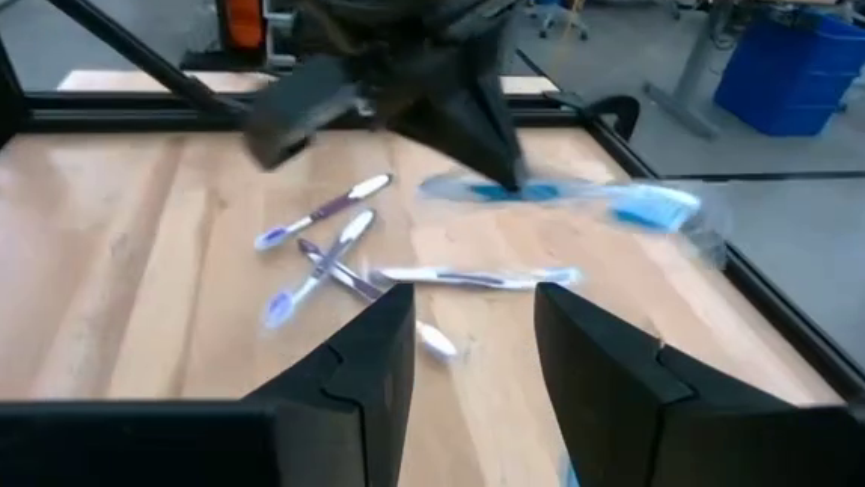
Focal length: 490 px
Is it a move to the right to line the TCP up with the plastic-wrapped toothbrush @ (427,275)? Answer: No.
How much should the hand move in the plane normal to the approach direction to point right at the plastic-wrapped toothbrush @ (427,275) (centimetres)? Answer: left: 1.2, then down: 14.6
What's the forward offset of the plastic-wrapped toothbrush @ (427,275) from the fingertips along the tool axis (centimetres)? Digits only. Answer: 29.4
